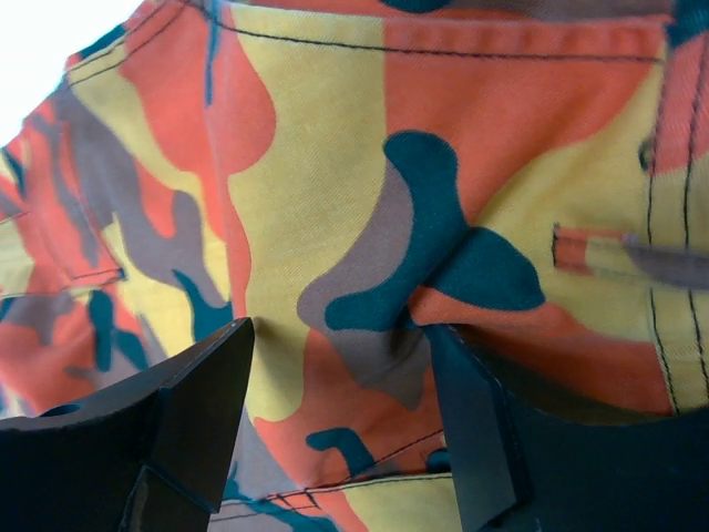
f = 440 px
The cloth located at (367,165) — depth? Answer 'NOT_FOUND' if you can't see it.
Around 11.3 cm.

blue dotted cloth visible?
no

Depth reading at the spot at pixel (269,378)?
I'd estimate 14.8 cm.

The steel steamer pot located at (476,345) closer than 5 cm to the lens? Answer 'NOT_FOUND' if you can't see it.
NOT_FOUND

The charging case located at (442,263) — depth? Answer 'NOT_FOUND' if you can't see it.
NOT_FOUND

